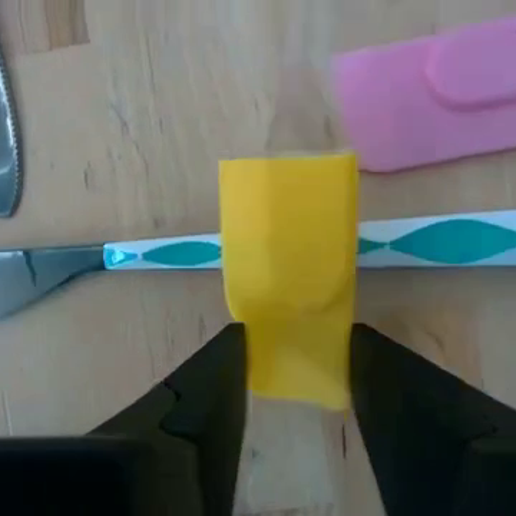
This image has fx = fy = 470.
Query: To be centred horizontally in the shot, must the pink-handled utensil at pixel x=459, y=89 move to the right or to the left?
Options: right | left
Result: left
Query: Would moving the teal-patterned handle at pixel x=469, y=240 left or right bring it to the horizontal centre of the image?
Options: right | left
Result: left
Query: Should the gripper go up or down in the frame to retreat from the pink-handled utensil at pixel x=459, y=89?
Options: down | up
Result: down
